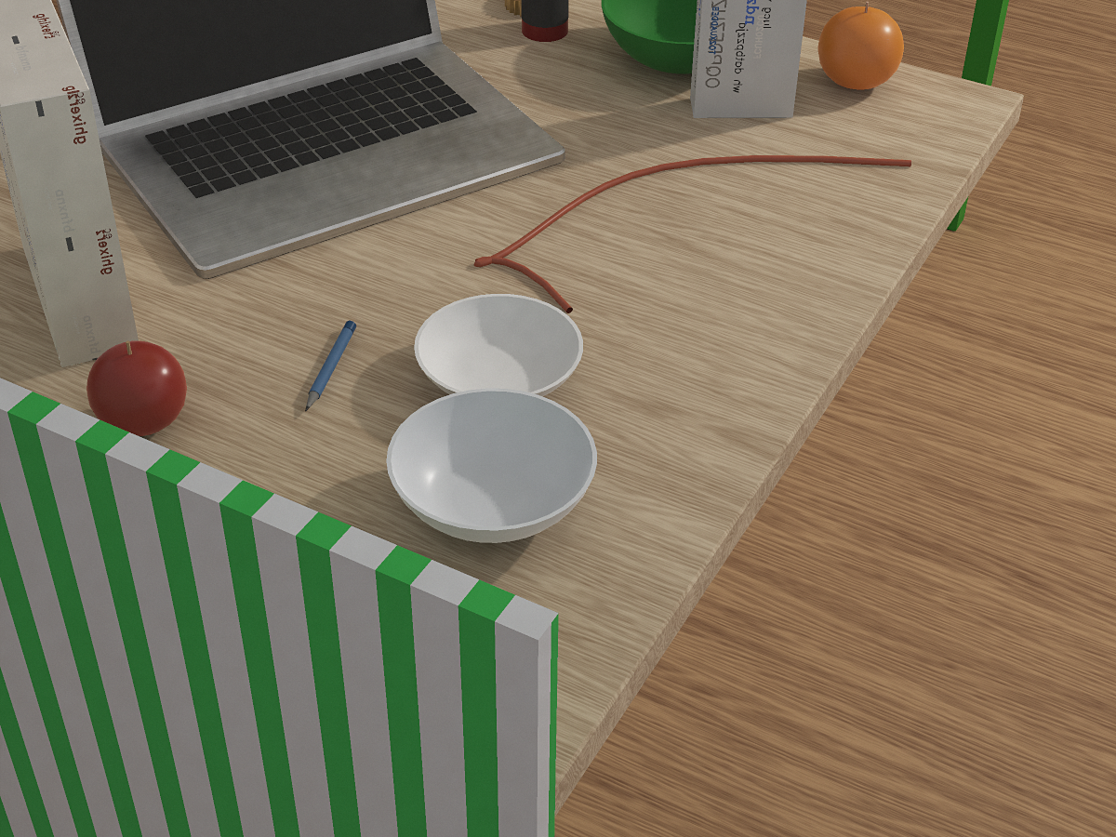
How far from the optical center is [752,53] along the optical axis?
1.440 meters

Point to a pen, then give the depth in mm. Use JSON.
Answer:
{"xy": [330, 363], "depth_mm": 1204}

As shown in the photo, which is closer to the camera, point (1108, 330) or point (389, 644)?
point (389, 644)

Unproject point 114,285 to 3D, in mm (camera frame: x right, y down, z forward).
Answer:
(-315, -94, 1183)

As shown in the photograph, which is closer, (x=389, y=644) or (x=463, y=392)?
(x=389, y=644)

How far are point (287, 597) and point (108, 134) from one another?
0.681 m

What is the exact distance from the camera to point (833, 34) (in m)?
1.485

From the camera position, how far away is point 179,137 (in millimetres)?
1425

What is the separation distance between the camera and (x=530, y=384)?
1195 millimetres

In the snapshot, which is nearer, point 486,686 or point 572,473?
point 486,686

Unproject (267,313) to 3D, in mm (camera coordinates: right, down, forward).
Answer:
(-220, -79, 1260)

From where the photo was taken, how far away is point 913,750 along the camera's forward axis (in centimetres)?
198.1

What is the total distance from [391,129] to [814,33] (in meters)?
2.050

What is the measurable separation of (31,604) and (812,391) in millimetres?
553

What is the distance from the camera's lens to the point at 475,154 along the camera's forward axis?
1409 mm

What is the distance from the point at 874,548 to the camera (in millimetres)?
2235

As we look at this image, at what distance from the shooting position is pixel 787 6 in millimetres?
1411

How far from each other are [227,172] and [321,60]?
0.178 m
